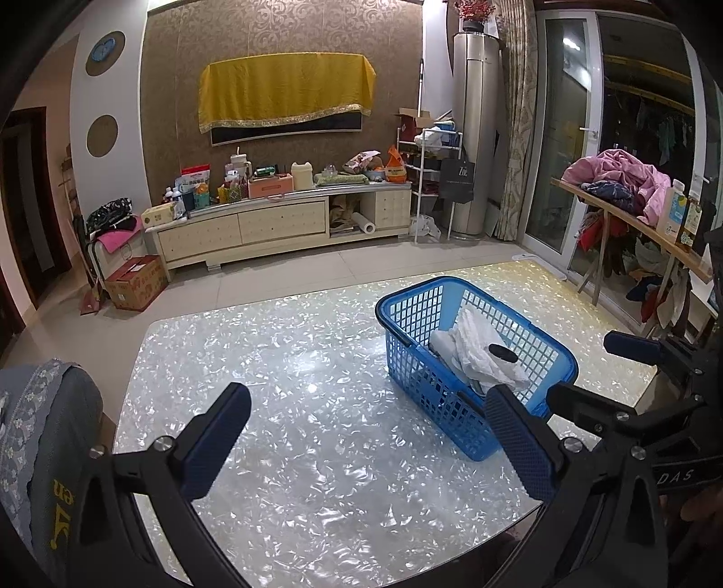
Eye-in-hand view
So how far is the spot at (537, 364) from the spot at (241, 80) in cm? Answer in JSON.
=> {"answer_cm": 201.7}
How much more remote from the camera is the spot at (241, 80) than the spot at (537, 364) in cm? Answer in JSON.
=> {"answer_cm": 84.2}
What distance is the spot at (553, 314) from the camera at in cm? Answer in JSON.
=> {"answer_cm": 58.7}
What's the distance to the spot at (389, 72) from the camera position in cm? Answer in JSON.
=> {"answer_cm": 149.6}
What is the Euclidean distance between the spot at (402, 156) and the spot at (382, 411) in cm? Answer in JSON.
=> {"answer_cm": 189.3}
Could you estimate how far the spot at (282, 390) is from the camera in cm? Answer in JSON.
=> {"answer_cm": 42.1}
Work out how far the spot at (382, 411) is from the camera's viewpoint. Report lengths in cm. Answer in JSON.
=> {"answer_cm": 39.6}
